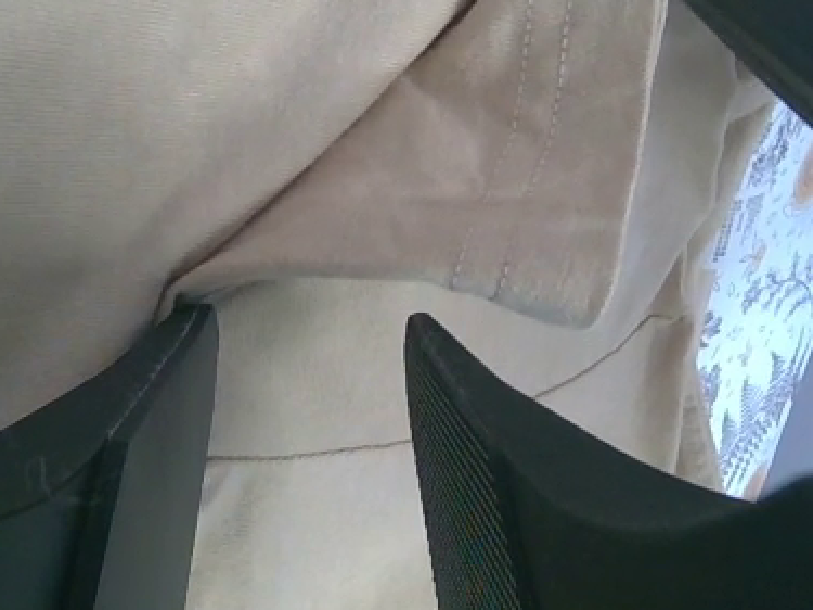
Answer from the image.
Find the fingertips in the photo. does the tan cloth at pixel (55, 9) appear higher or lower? The tan cloth at pixel (55, 9) is higher in the photo.
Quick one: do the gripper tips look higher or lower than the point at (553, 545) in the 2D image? The gripper tips are higher in the 2D image.
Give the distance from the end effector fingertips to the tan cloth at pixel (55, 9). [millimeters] About 67 mm from the tan cloth at pixel (55, 9).
